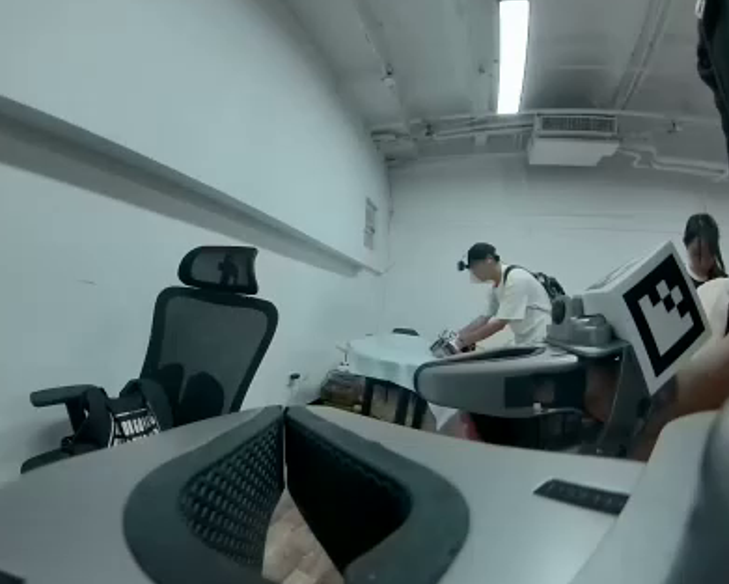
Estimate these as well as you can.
Which has the lower depth value, point (330, 344) or the chair at (211, 338)?
Answer: chair at (211, 338)
What is the distance between the camera and the bag at (131, 422), in metres?
Answer: 0.535
I'd like the distance from the camera to point (60, 426). Measure in metres.
Answer: 0.546
The chair at (211, 338) to the bag at (131, 422), how far, in metres?
Answer: 0.352
I want to know how far point (239, 198) is from the camera. Measure in metres.
Answer: 1.174
